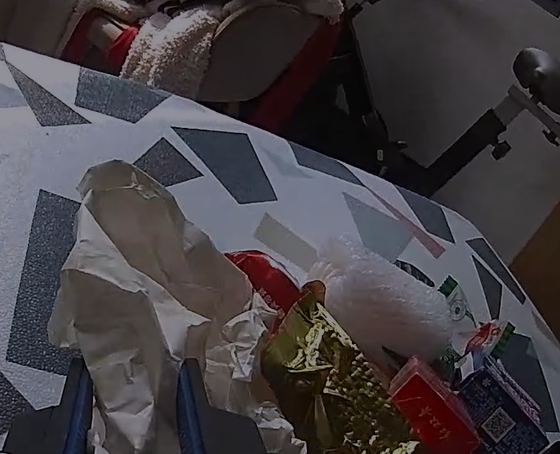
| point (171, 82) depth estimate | 82.2 centimeters |
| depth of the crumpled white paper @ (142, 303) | 11.2 centimeters |
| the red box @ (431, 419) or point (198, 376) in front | Point (198, 376) |
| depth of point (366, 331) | 32.6 centimeters |
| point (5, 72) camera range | 42.4 centimeters |
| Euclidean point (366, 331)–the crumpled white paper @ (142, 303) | 23.7 centimeters |
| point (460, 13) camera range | 136.2 centimeters |
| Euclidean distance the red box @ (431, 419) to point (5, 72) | 46.7 centimeters |
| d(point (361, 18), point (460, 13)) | 33.9 centimeters |
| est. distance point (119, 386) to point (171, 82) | 78.6 centimeters |
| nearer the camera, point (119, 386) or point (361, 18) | Point (119, 386) |
